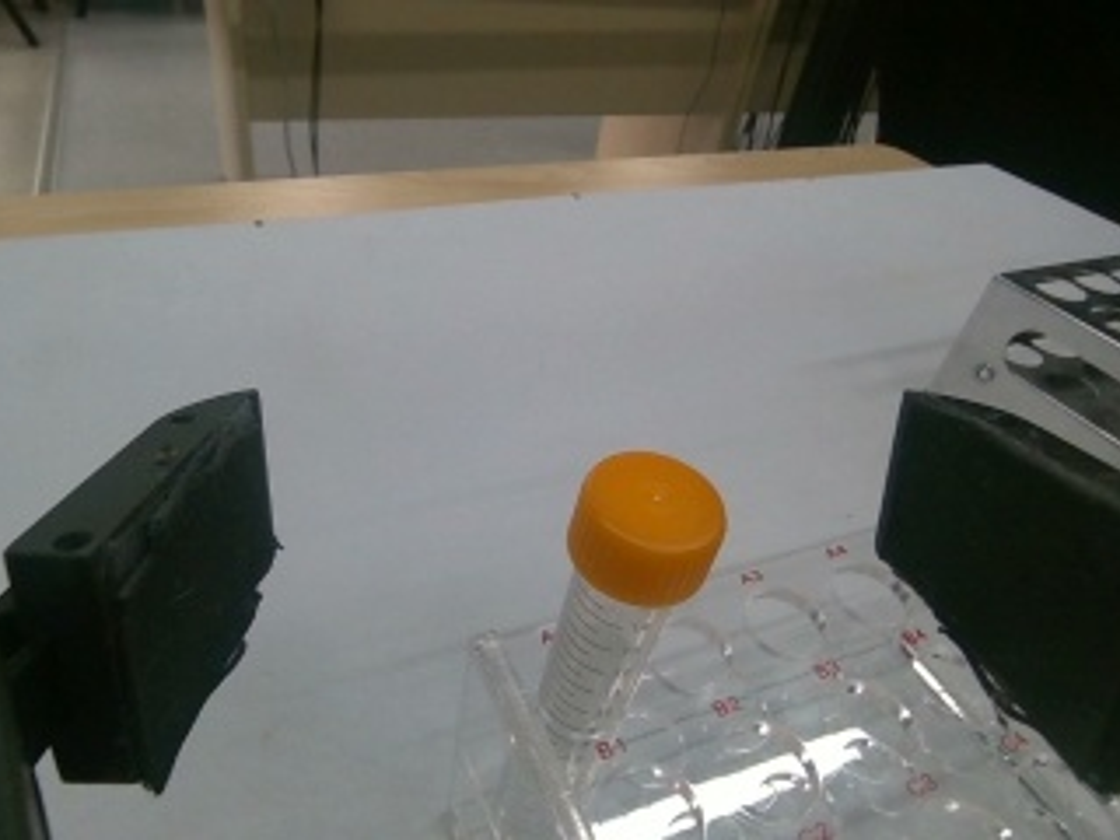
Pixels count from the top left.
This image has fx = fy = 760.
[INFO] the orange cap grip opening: 2 centimeters
